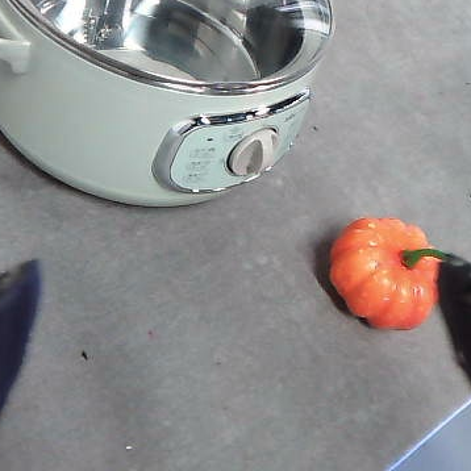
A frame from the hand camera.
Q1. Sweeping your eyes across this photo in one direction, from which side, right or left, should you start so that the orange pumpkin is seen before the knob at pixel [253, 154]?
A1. Right.

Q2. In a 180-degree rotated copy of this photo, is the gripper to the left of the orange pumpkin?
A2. No.

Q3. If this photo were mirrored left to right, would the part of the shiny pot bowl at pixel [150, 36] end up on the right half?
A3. Yes.

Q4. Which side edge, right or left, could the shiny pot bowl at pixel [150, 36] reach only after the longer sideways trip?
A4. Right.

